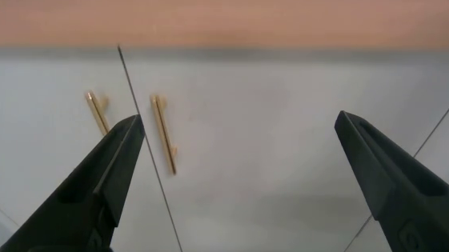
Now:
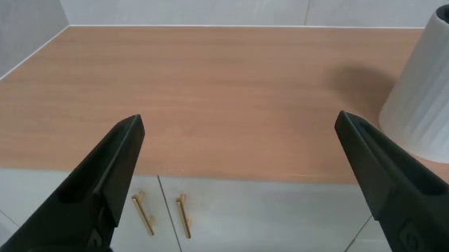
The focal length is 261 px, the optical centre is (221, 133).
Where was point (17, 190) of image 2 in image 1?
out of view
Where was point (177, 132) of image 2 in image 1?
[153, 2]
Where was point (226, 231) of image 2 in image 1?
[225, 168]
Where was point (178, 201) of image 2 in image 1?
[153, 103]
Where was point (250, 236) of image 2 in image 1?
[259, 178]
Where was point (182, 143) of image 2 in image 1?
[159, 9]
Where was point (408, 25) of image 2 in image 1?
out of view
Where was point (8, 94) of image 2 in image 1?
out of view
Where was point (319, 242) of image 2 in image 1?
[353, 186]
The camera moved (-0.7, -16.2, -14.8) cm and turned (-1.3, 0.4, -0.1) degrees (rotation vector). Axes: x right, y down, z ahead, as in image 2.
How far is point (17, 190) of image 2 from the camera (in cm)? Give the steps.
In image 1: out of view, so can't triangulate
Depth by eye ≈ 46.3 cm
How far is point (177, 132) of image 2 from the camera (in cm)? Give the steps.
In image 1: (153, 2)
Lens distortion: small
With the camera's turn undone = (153, 2) rotated by (1.3, -0.4, 0.1) degrees = (150, -6)
Parallax in y = -6 - 132 = -138 px
Pixels from centre = -6 - 133 = -139 px
Depth = (focal length × move down - pixels from centre × move ahead) / parallax = (261 × (-16.2) - (-139) × (-14.8)) / (-138) = (-4228.2 - 2057.2) / (-138) = -6285.4 / (-138) = 45.5 cm
